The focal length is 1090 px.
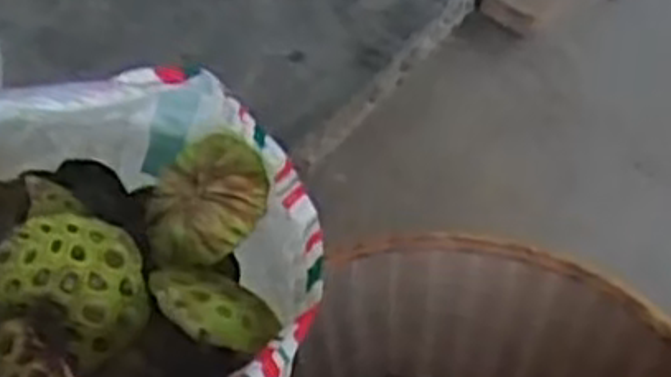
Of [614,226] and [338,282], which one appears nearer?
[338,282]

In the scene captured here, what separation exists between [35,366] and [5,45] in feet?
3.705

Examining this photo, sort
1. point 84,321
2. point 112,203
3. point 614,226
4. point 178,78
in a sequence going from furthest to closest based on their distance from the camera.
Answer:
point 614,226 → point 112,203 → point 178,78 → point 84,321

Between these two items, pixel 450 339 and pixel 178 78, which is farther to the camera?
pixel 450 339

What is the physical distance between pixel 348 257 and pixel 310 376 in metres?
0.192

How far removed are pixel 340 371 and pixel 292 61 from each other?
0.567 meters

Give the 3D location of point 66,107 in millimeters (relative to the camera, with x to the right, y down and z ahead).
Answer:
(-201, -60, 805)

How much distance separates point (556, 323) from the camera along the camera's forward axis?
4.130ft

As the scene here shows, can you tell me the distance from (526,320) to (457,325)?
0.267 feet

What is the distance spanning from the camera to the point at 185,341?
0.736 metres

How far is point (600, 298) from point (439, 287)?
17.9 centimetres

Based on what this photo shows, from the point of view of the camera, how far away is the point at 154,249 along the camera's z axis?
0.784 m

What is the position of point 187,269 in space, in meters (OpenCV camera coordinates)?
(-0.102, 0.056, 0.749)

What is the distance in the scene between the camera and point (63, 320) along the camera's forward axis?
713 mm

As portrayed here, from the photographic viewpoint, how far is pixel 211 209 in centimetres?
75.9

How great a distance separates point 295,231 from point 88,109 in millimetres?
189

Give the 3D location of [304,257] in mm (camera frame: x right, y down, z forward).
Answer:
(-21, 47, 747)

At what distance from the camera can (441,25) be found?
6.163ft

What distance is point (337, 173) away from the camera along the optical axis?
5.747 ft

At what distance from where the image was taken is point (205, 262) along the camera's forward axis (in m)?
0.756

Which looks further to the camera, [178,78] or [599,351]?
[599,351]

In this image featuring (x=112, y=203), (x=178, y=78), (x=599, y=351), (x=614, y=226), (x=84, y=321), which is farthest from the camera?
(x=614, y=226)

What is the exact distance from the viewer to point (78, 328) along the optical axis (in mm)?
716
